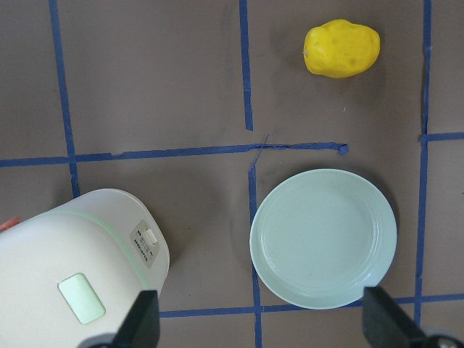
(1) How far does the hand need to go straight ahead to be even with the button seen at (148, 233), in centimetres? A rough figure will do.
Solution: 24
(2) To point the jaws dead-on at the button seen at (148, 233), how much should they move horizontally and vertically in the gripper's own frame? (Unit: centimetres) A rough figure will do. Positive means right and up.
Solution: [-11, -4]
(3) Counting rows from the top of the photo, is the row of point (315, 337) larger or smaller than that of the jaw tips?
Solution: larger
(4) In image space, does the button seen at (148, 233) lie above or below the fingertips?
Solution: above
